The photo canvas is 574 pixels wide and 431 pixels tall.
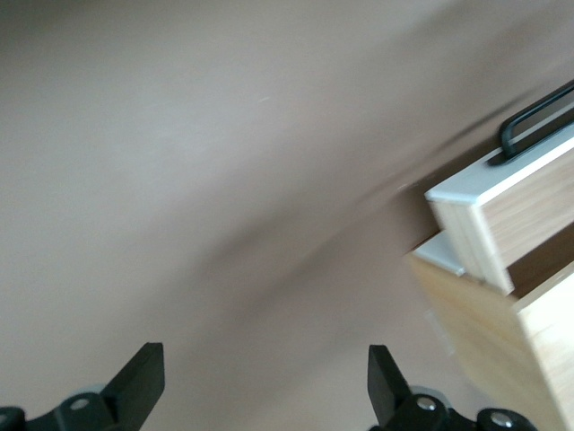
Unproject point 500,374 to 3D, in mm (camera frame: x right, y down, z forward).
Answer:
(272, 200, 444)

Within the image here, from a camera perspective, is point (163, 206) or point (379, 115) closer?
point (163, 206)

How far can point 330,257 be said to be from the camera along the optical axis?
0.49 meters

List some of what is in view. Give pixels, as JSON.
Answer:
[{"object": "top drawer", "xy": [502, 202]}]

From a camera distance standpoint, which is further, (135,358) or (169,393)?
(169,393)

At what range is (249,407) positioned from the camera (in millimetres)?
500

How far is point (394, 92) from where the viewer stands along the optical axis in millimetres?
472

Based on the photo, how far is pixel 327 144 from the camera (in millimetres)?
463

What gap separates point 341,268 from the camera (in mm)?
498

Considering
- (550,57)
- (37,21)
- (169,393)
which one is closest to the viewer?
(37,21)

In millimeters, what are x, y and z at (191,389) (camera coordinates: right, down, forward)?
(-135, 233, 475)

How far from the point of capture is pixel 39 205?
1.296 feet

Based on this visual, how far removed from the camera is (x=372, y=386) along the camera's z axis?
0.14m

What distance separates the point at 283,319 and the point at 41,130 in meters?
0.38

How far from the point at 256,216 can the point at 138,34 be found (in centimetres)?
25.1

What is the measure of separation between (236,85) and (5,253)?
331mm

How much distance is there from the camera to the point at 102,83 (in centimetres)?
39.0

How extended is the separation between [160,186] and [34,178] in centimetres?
13.5
